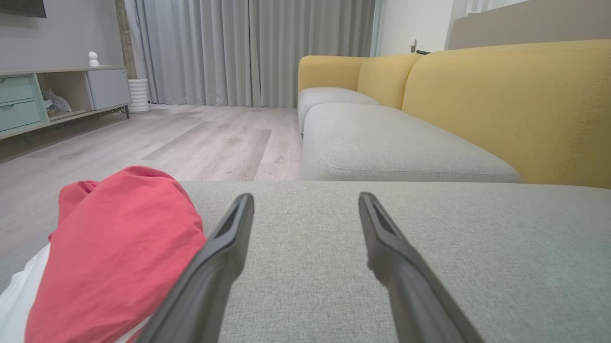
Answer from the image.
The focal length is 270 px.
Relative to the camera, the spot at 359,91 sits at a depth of 260.7 cm.
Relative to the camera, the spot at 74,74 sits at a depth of 203.3 cm.
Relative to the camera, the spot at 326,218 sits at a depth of 33.7 cm.
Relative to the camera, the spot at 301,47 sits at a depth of 342.5 cm.
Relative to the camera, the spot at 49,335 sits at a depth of 14.6 cm.
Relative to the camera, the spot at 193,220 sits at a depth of 24.3 cm.
